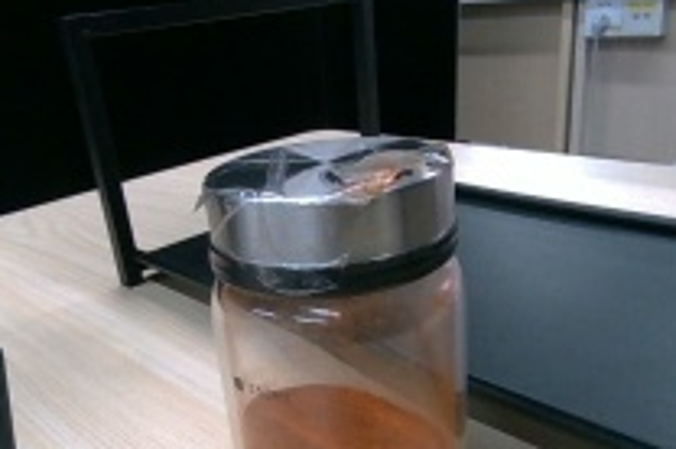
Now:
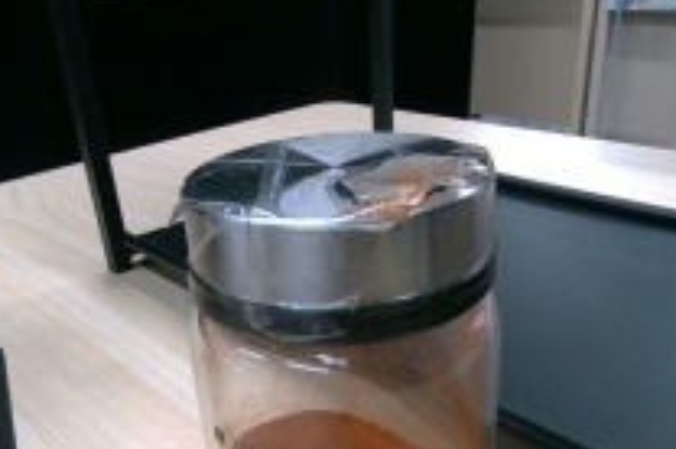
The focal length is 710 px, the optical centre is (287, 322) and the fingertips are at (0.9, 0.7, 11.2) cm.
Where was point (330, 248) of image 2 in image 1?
[324, 218]
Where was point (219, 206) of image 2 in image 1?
[235, 192]
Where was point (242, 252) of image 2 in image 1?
[255, 226]
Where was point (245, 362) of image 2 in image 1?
[258, 321]
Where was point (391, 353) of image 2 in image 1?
[375, 305]
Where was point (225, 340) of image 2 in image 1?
[241, 304]
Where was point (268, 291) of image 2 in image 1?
[276, 256]
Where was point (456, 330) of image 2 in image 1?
[427, 289]
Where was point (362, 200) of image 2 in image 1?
[347, 182]
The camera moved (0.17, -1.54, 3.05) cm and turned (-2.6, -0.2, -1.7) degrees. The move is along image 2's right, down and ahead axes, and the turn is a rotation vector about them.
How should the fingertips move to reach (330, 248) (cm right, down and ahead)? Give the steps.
Match in image 1: (324, 218)
Lens distortion: small
Without the rotation = (324, 218) rotated by (2.6, 0.2, 1.7) degrees = (330, 186)
Shift in y = 186 − 248 = -62 px
Pixels from centre = 186 − 322 = -136 px
Depth = (focal length × move down − pixels from centre × move ahead) / shift = (710 × (-1.54) − (-136) × 3.05) / (-62) = (-1093.4 − (-414.8)) / (-62) = -678.6 / (-62) = 10.9 cm
Right of the camera = (x − centre x) × depth / focal length = (330 − 287) × 10.9 / 710 = 0.7 cm
Down from the camera = (y − centre y) × depth / focal length = (248 − 322) × 10.9 / 710 = -1.1 cm
From the fingertips = (right, down, depth) − fingertips = (0.7, -1.1, 10.9) − (0.9, 0.7, 11.2) = (-0.2, -1.8, -0.3) cm
If I closed now, would that point be between the fingertips? no
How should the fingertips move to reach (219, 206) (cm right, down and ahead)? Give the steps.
Match in image 1: (235, 192)
Lens distortion: small
Without the rotation = (235, 192) rotated by (2.6, 0.2, 1.7) degrees = (241, 157)
Shift in y = 157 − 206 = -49 px
Pixels from centre = 157 − 322 = -165 px
Depth = (focal length × move down − pixels from centre × move ahead) / shift = (710 × (-1.54) − (-165) × 3.05) / (-49) = (-1093.4 − (-503.25)) / (-49) = -590.15 / (-49) = 12.0 cm
Right of the camera = (x − centre x) × depth / focal length = (219 − 287) × 12.0 / 710 = -1.1 cm
Down from the camera = (y − centre y) × depth / focal length = (206 − 322) × 12.0 / 710 = -2.0 cm
From the fingertips = (right, down, depth) − fingertips = (-1.1, -2.0, 12.0) − (0.9, 0.7, 11.2) = (-2.0, -2.7, 0.8) cm
If I closed now, would that point be between the fingertips? no
